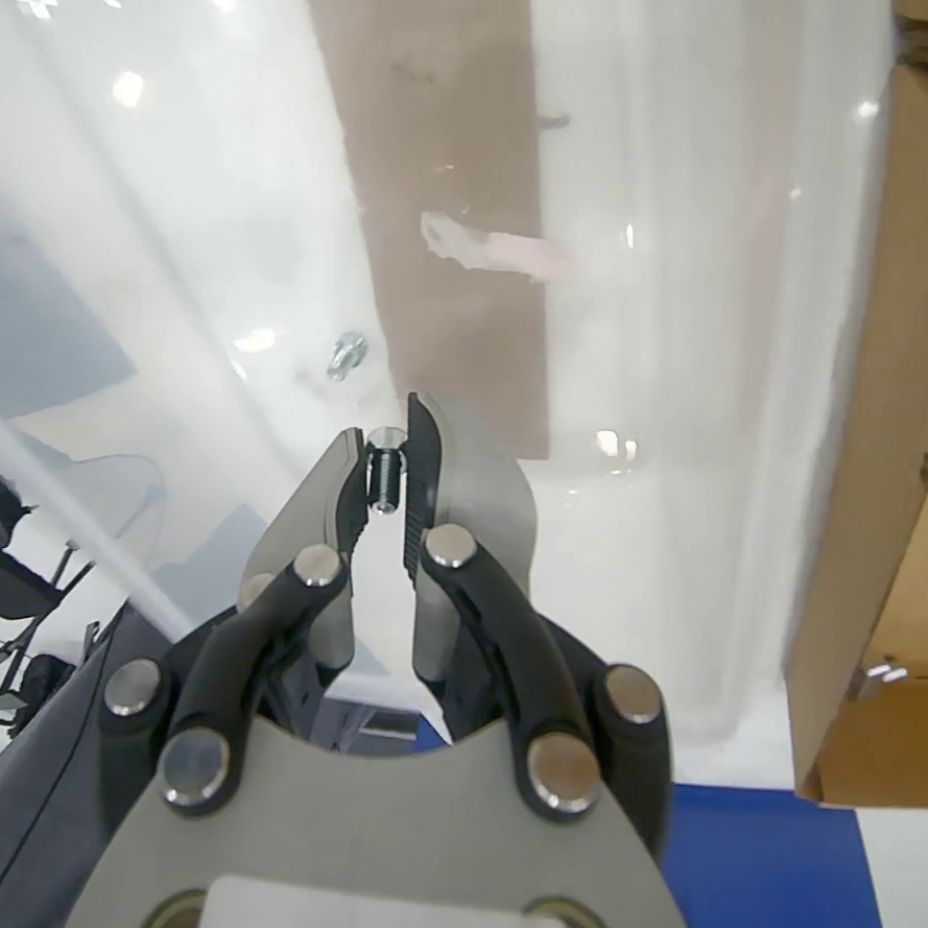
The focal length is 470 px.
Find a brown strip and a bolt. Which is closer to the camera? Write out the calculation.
Brown strip: pixel (443, 161), depth ≈ 14.2 cm
Bolt: pixel (382, 481), depth ≈ 11.7 cm
Compare the depths: 11.7 < 14.2
Closer: bolt
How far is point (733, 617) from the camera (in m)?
0.255
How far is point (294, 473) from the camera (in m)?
0.245
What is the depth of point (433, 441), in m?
0.107
